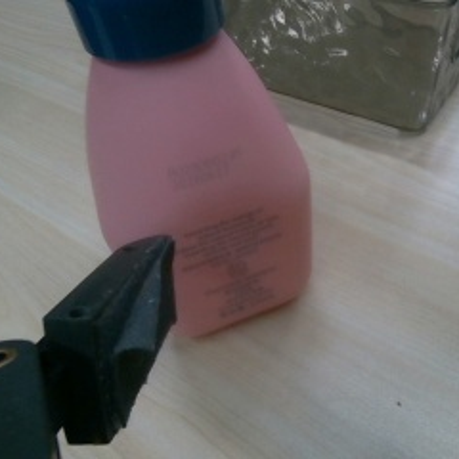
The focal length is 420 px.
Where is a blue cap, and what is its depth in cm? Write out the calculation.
Pixel: (131, 29)
Edge pixels: (79, 30), (217, 30)
Apparent size = 217 - 79 = 138 px
Real size ≈ 3.3 cm
Depth = focal length · real size / apparent size = 420 · 3.3 / 138 = 10.0 cm
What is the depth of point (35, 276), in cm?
19.6
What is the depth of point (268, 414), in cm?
14.9
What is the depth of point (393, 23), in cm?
21.2
